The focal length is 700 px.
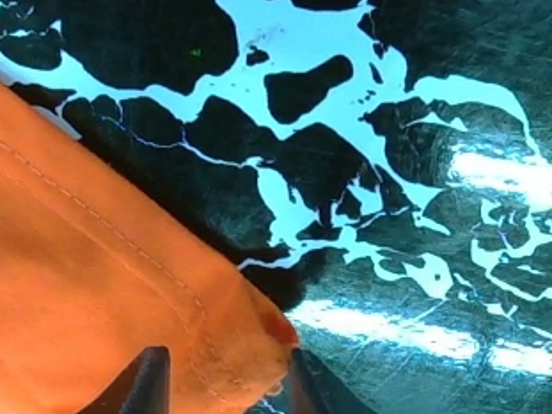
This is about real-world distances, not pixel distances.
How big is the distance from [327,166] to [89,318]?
2.73 inches

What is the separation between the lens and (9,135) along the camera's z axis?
143 mm

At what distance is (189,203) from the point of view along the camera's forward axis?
150mm

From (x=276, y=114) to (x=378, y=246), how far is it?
3.6 centimetres

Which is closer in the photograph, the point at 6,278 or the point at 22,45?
the point at 22,45

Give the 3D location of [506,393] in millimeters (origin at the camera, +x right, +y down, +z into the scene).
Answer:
(56, 45, 167)

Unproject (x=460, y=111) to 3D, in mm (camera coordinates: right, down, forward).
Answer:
(34, -17, 133)

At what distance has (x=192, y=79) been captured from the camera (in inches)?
5.34

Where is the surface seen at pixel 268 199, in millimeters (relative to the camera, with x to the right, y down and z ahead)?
(-2, -1, 147)

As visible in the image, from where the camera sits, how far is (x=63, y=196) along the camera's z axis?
0.15 meters

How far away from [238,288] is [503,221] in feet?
0.19

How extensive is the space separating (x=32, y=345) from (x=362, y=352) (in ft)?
0.27

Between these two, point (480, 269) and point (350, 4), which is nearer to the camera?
point (350, 4)

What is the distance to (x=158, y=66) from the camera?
135 mm

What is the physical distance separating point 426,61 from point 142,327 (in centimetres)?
8.8

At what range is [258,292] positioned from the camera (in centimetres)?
15.8

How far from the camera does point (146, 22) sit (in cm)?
13.1

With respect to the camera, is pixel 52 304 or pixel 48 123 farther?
pixel 52 304

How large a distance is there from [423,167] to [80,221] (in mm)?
74

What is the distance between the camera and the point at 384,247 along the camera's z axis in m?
0.15

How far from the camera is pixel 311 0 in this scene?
0.13 meters
